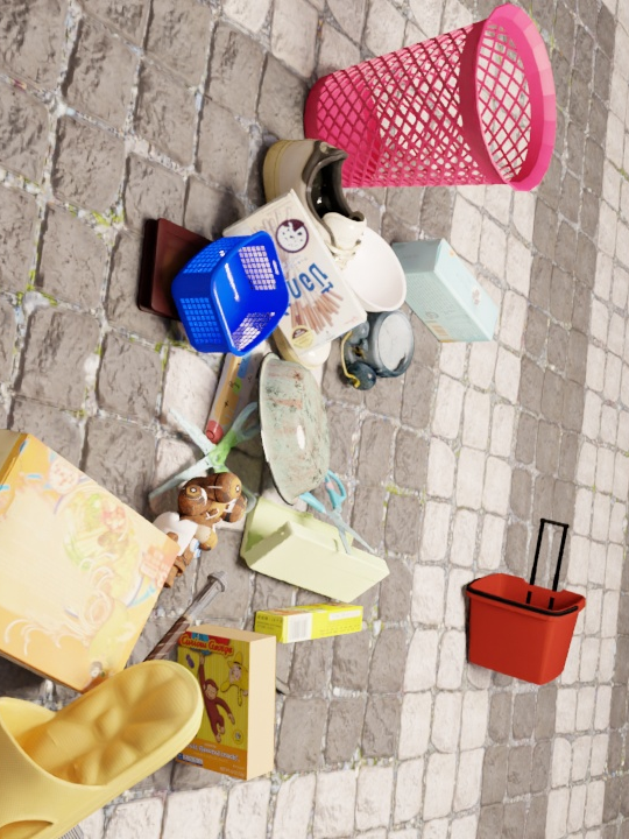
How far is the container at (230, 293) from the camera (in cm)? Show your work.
Edge pixels: (238, 235), (238, 356)
Real size ≈ 11.4 cm
Apparent size = 356 − 235 = 121 px
Focal length ≈ 1070 px
Depth = focal length × real size / apparent size = 1070 × 11.4 / 121 = 100.8 cm
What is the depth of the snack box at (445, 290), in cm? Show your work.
Edge pixels: (406, 241), (479, 341)
Real size ≈ 15.6 cm
Apparent size = √((479 − 406)² + (341 − 241)²) = 124 px
Depth = focal length × real size / apparent size = 1070 × 15.6 / 124 = 134.6 cm
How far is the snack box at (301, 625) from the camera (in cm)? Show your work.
Edge pixels: (253, 628), (362, 616)
Real size ≈ 12.0 cm
Apparent size = √((362 − 253)² + (628 − 616)²) = 110 px
Depth = focal length × real size / apparent size = 1070 × 12.0 / 110 = 116.7 cm
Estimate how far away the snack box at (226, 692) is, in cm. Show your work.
Edge pixels: (225, 627), (223, 774)
Real size ≈ 13.9 cm
Apparent size = √((225 − 223)² + (774 − 627)²) = 147 px
Depth = focal length × real size / apparent size = 1070 × 13.9 / 147 = 101.2 cm
